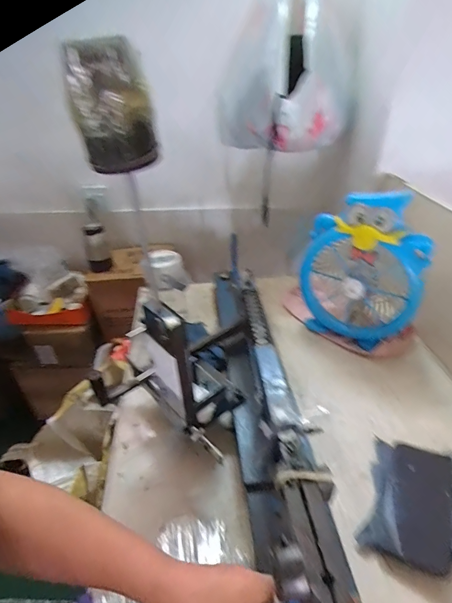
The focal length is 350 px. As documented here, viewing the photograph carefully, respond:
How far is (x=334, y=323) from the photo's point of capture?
2.410 ft

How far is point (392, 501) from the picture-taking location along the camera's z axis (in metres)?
0.462

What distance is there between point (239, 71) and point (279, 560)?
1055 mm

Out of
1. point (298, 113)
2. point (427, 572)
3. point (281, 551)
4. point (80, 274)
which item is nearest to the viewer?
point (281, 551)

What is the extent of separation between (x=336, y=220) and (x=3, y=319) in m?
1.100

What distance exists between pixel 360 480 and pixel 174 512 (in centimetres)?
27.2

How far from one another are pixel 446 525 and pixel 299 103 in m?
0.764

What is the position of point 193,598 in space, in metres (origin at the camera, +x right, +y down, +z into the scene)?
(-0.027, 0.249, 0.289)

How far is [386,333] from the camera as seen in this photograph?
0.685m

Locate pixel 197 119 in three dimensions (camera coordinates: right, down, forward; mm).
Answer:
(-79, -499, 951)

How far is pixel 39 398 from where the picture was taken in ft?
4.901

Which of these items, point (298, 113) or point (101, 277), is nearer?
point (298, 113)

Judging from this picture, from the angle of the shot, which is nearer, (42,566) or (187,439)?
(42,566)

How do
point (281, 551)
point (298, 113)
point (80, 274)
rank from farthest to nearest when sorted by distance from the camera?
point (80, 274) > point (298, 113) > point (281, 551)

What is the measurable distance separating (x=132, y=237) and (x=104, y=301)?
253 millimetres

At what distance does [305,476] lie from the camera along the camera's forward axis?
338mm

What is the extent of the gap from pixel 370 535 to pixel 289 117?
74.7 cm

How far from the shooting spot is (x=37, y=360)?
1.296 m

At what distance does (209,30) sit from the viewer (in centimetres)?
75.5

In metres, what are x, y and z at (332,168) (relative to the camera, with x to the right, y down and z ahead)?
(0.346, -0.431, 1.126)

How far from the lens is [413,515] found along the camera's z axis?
0.446 metres

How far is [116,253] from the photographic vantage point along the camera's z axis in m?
1.298

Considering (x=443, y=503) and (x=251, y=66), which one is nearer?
(x=443, y=503)
